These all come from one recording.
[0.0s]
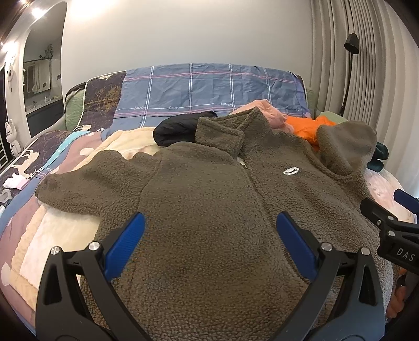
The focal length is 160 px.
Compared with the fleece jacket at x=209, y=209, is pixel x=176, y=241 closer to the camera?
Yes.

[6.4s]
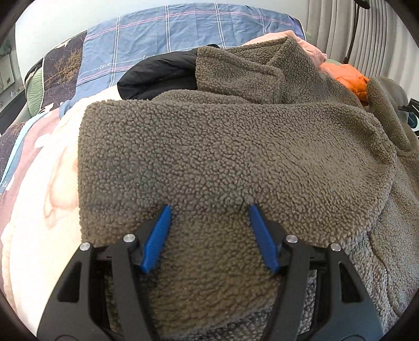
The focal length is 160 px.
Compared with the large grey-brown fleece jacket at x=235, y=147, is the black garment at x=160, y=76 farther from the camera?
Yes.

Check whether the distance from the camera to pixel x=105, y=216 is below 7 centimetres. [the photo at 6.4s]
No.

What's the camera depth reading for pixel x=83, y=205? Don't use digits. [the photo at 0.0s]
Twenty-four centimetres.

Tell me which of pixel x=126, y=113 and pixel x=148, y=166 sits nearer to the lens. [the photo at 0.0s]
Pixel x=148, y=166.

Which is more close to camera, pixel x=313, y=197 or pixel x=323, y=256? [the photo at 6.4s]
Pixel x=323, y=256.

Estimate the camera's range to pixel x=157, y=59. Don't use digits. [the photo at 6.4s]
Twenty-two centimetres.

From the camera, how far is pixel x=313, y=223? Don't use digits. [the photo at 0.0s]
Twenty-two centimetres.

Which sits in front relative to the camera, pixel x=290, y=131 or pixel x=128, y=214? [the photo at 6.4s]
Pixel x=128, y=214.

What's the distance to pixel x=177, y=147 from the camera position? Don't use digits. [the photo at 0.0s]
Forty-two centimetres.

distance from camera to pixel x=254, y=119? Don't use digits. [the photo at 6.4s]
Fifteen centimetres.

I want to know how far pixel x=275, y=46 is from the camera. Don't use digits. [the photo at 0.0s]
One hundred eleven centimetres.

